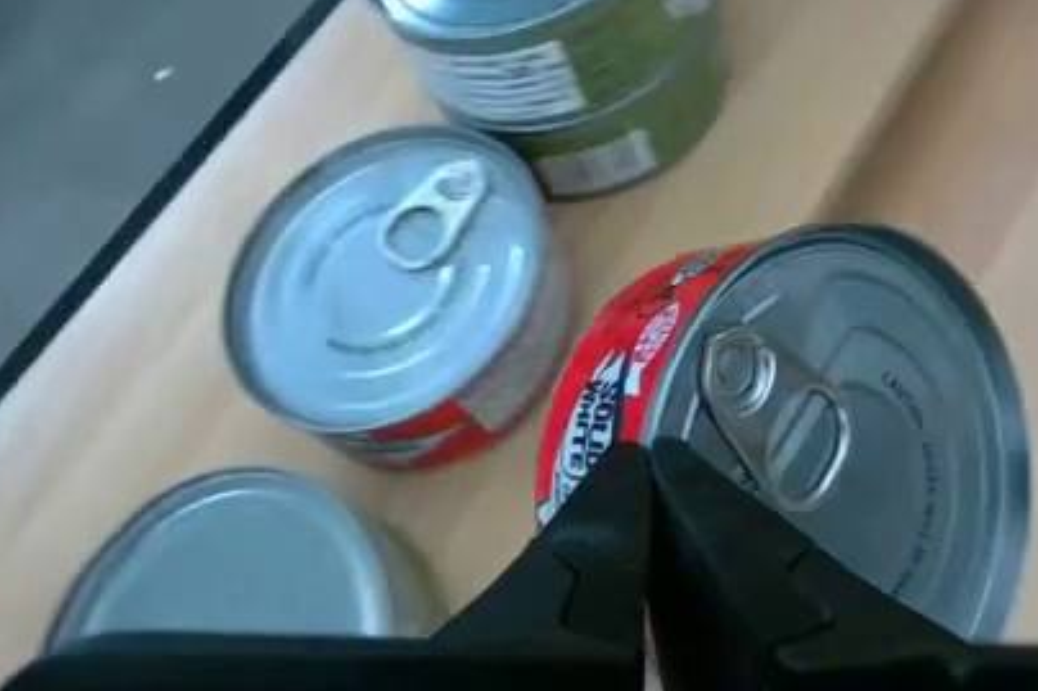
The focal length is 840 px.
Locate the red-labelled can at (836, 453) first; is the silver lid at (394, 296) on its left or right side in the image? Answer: Left
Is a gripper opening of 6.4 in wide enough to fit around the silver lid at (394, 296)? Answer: Yes
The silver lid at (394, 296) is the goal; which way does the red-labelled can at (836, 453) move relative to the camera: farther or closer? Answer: Farther
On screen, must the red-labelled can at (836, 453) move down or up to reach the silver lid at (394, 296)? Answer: Up
